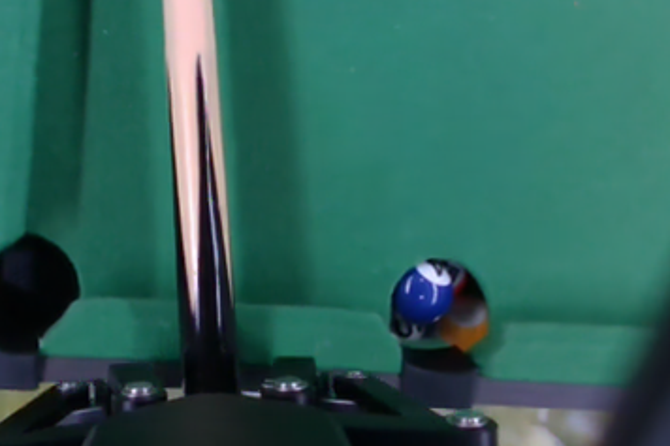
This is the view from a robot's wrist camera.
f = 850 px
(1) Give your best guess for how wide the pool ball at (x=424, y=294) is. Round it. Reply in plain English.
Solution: The width across the pool ball at (x=424, y=294) works out to 2 cm.
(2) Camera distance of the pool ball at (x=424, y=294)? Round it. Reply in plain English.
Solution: In this image, the depth of the pool ball at (x=424, y=294) is roughly 30 cm.
